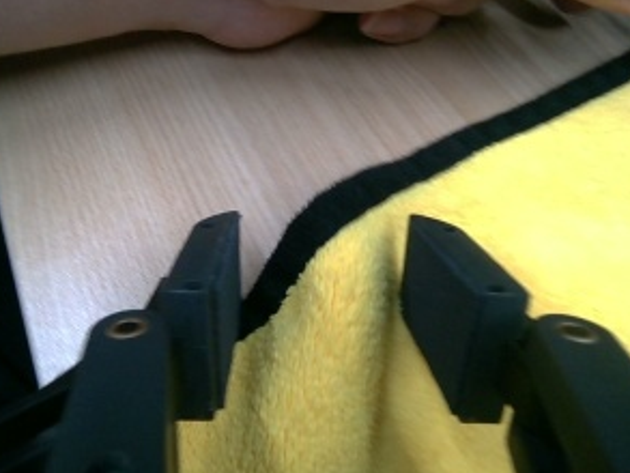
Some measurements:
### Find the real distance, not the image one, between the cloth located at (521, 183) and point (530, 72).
roughly 6.0cm

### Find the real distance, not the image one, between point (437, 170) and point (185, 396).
roughly 8.8cm

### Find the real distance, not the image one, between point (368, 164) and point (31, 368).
roughly 13.6cm

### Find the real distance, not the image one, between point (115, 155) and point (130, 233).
roughly 2.6cm

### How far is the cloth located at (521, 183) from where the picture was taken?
roughly 12.3cm

